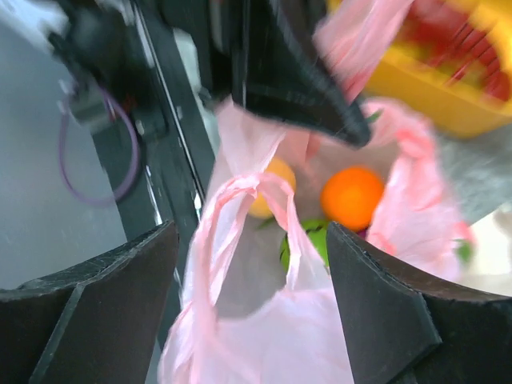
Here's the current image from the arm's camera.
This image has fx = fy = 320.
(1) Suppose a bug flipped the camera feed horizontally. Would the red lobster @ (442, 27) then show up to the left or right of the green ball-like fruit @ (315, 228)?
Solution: Left.
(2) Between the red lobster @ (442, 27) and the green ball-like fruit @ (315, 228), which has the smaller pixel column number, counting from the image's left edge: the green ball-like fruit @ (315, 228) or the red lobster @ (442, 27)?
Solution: The green ball-like fruit.
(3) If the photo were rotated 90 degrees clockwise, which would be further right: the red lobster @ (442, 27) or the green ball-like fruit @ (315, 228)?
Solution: The red lobster.
